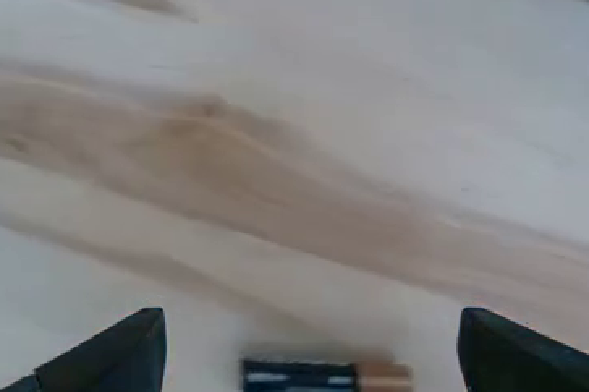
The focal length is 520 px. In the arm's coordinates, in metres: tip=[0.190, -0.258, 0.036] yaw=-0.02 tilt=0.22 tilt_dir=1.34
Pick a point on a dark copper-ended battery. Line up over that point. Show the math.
Dark copper-ended battery: at (309, 386)
Where the gripper would land: (291, 291)
Error right in the image ≈ 0.005 m
Error up in the image ≈ -0.026 m
Image right, in the arm's axes = (cos(yaw), sin(yaw)) = (cos(-0.02), sin(-0.02)) = (1.000, -0.020)
Image up, in the arm's axes = (-sin(yaw), cos(yaw)) = (0.020, 1.000)
Move = error right × image right + error up × image up = 0.005 × (1.000, -0.020) + (-0.026) × (0.020, 1.000) = (0.004, -0.026) m
New position = tip + move = (0.190, -0.258) + (0.004, -0.026) = (0.194, -0.284) m
Length of the move = √(0.004² + (-0.026)²) = 0.026 m
Lined up before moving (within 0.02 m)? 0.026 ≥ 0.02, so no
